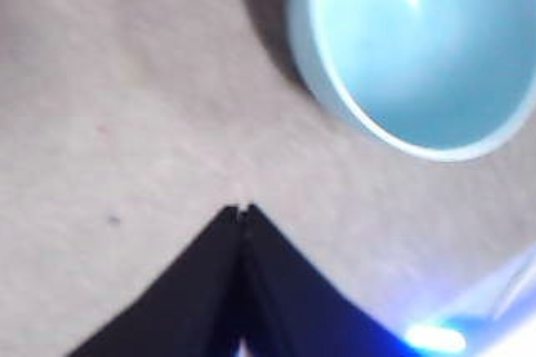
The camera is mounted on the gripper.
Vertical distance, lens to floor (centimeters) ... 29.6
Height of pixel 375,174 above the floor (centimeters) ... 0.0
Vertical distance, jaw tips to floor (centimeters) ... 18.1
